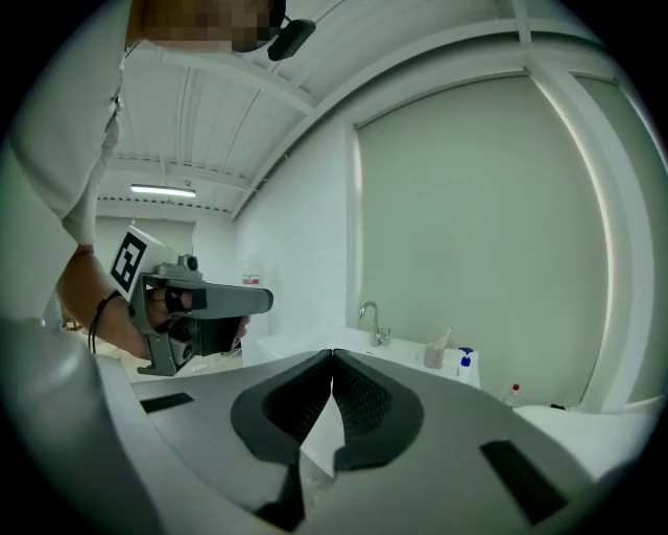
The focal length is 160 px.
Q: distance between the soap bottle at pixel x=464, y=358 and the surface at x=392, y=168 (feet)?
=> 4.1 ft
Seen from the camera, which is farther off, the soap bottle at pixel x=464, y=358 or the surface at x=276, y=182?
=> the surface at x=276, y=182
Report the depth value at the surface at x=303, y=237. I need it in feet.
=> 4.8 ft
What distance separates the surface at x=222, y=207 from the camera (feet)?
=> 11.6 ft
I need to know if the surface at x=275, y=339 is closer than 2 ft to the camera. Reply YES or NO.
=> NO
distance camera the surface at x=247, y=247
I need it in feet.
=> 9.4 ft
